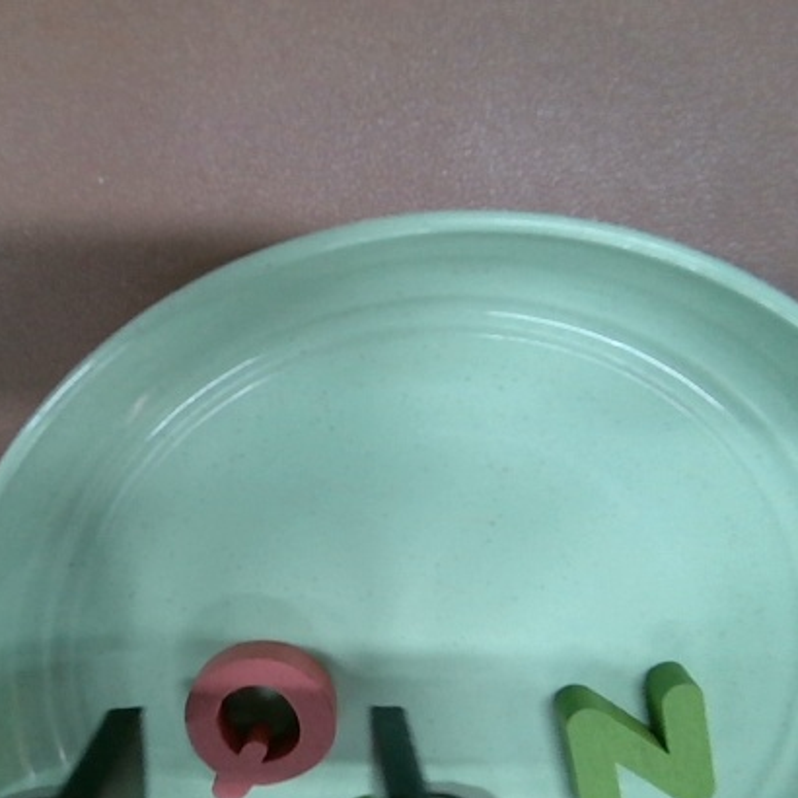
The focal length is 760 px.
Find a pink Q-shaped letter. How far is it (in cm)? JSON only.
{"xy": [250, 754], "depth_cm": 16.3}
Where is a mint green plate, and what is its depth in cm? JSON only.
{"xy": [487, 458], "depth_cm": 15.0}
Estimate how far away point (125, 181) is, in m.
0.14
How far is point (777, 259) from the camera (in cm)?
14.2
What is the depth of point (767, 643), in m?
0.16
